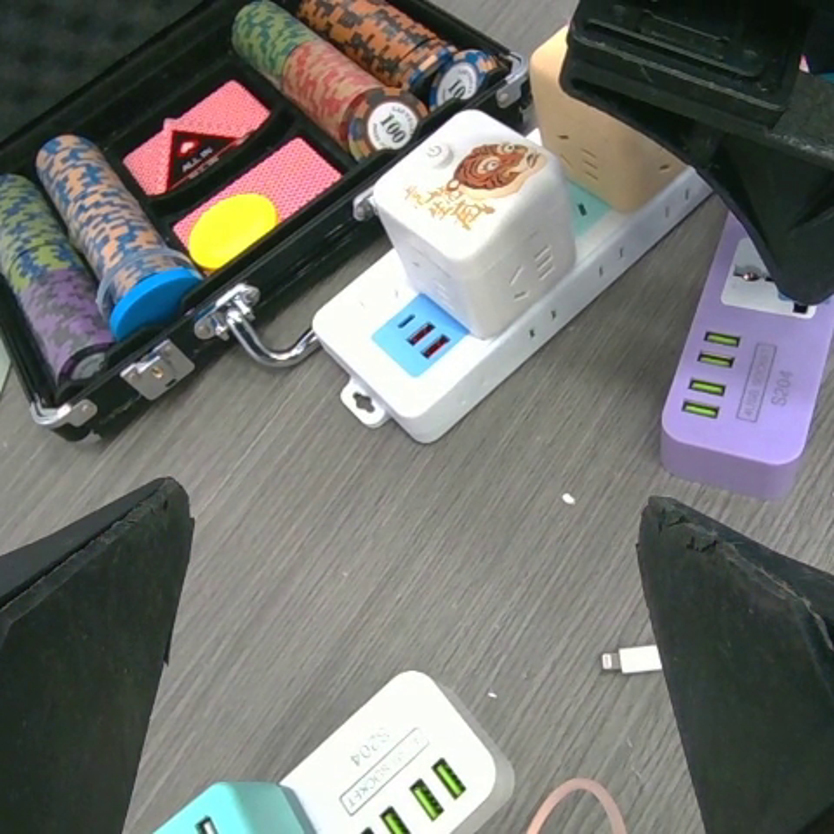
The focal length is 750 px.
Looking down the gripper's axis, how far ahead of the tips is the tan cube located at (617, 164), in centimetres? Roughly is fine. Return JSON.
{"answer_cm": 19}
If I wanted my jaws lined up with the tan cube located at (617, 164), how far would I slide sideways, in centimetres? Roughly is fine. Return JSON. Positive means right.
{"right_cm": 8}
